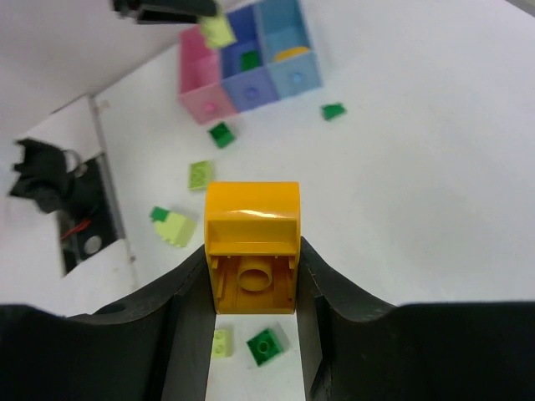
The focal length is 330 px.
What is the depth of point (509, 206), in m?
0.380
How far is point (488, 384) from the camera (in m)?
0.029
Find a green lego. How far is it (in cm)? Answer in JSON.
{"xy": [264, 346], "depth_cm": 38.8}
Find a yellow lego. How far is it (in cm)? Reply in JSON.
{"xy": [252, 217], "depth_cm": 11.0}
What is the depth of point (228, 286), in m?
0.130
